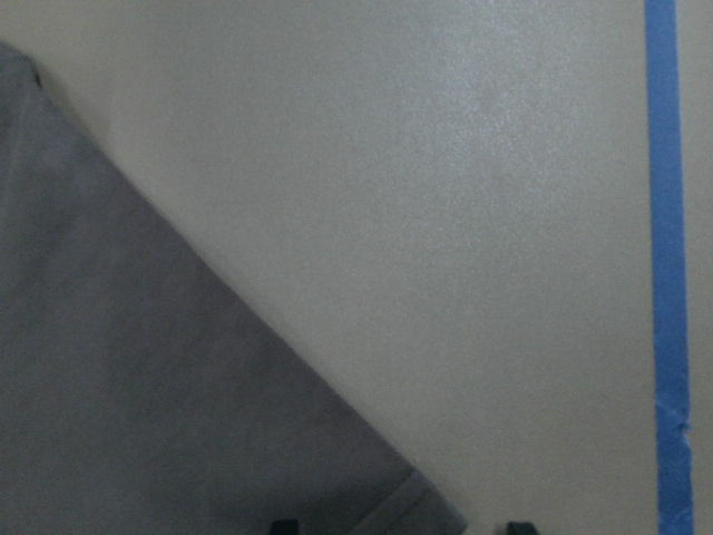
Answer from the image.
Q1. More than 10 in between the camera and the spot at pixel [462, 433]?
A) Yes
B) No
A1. B)

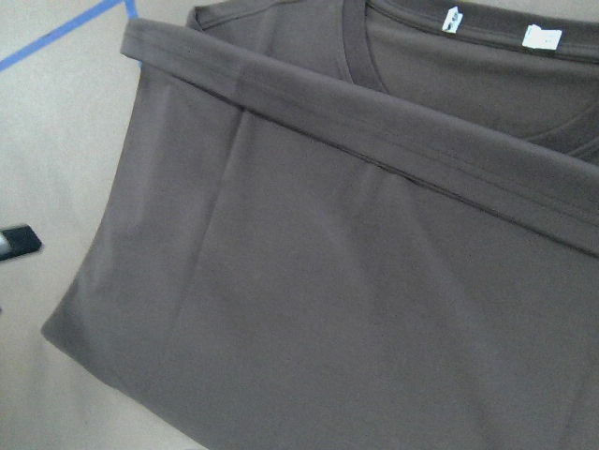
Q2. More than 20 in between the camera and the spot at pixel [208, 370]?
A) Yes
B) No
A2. B)

